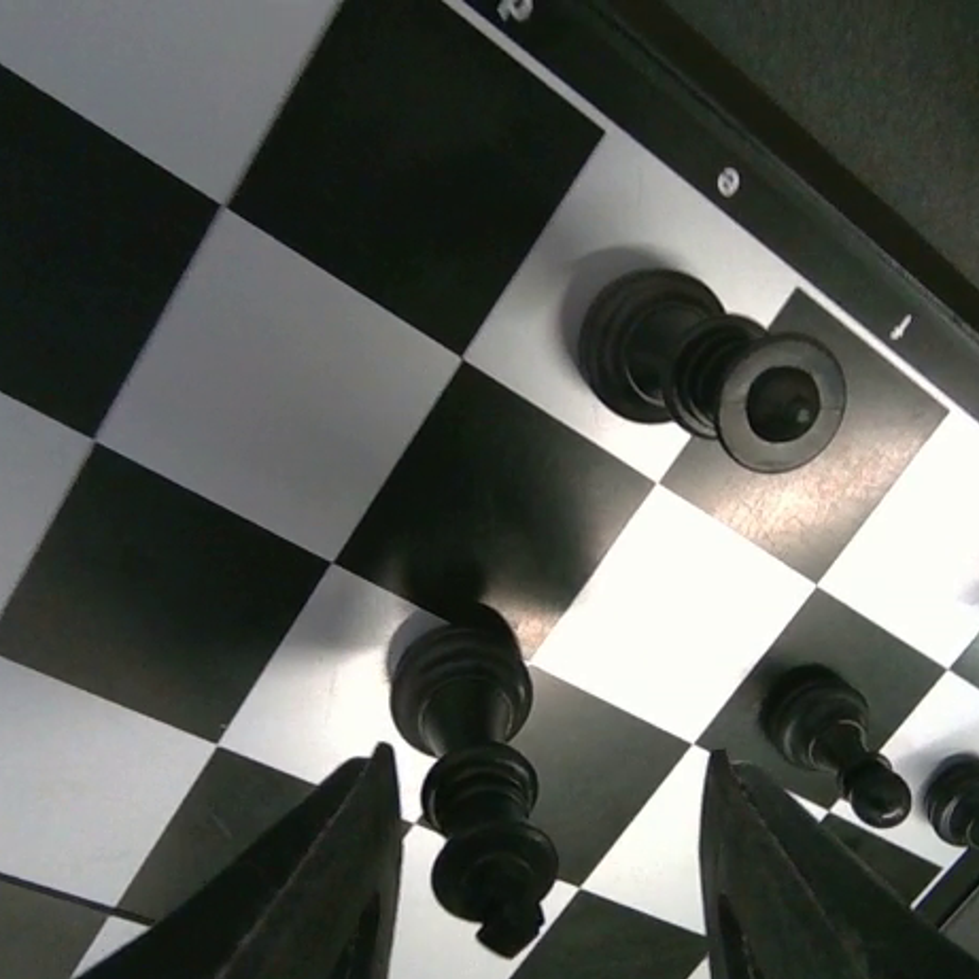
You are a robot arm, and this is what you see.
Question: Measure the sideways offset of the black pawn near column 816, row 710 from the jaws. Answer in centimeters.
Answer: 4.0 centimeters right

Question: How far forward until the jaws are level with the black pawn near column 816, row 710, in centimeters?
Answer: about 3.0 centimeters

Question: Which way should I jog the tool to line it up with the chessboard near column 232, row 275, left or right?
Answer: left

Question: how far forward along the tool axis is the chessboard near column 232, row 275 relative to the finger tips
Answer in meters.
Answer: about 0.024 meters

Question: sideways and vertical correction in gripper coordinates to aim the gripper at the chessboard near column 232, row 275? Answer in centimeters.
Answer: 3.7 centimeters left, 5.5 centimeters up

